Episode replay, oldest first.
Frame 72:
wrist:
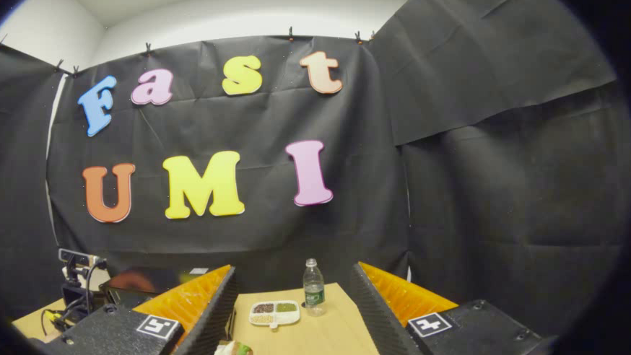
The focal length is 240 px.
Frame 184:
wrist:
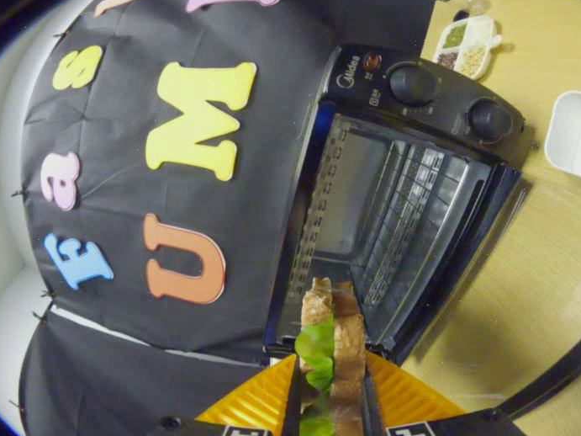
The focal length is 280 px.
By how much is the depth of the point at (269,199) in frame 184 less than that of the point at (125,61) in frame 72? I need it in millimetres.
129mm
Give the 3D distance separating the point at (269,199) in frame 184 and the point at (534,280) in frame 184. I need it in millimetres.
597mm
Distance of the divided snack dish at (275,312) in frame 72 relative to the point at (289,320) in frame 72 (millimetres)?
72mm
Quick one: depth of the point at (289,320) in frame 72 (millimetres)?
570mm
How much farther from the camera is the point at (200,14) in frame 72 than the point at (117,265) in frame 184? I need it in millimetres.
268mm
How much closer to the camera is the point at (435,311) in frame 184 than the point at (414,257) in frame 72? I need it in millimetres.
698mm
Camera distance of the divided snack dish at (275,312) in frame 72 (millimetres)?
621mm
